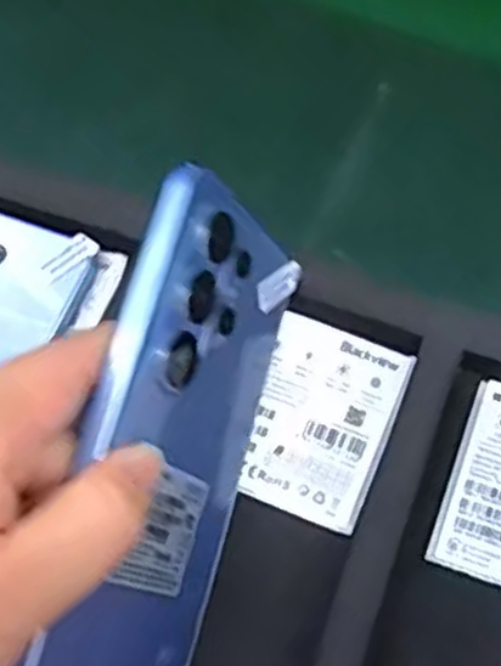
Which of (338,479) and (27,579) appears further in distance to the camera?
(338,479)

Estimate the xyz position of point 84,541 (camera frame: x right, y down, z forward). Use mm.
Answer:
(-39, 49, 219)

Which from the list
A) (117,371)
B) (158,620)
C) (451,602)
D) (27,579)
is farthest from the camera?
(451,602)

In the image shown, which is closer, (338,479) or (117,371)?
(117,371)

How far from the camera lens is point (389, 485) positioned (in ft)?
1.004

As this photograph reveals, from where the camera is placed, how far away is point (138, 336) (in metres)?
0.249

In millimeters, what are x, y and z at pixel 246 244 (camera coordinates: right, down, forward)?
(-1, -28, 286)

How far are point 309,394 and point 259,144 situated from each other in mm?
129

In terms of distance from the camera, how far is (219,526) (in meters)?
0.295

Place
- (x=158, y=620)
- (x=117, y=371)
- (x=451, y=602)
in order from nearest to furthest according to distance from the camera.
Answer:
(x=117, y=371)
(x=158, y=620)
(x=451, y=602)

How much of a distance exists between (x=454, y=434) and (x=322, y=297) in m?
0.072

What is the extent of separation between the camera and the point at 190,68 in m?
0.424

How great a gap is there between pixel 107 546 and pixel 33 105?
27.1 cm

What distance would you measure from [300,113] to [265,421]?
6.08 inches

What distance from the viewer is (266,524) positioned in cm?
32.6

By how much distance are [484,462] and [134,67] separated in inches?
9.90

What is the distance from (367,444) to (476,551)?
0.180 ft

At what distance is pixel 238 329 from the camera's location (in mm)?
290

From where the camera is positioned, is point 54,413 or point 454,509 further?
point 454,509

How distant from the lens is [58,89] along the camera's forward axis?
1.421ft

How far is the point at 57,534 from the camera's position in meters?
0.216

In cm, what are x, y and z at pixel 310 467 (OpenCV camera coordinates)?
(2.3, 5.0, 33.1)

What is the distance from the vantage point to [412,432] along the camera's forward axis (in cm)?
31.2
